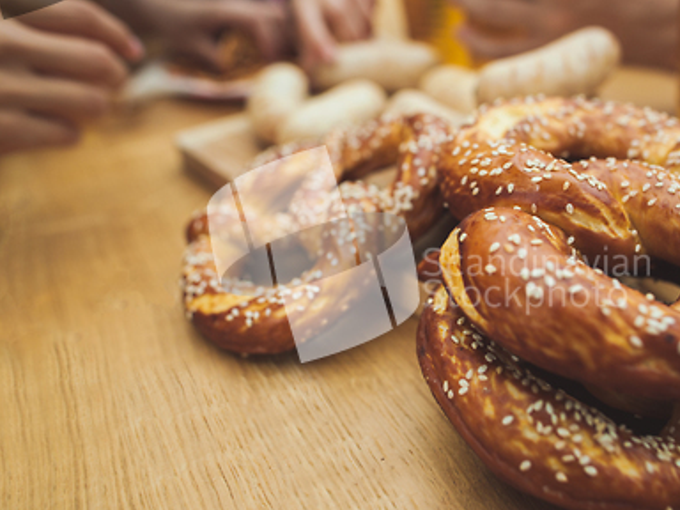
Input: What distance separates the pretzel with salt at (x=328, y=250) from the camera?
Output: roughly 27.3 centimeters
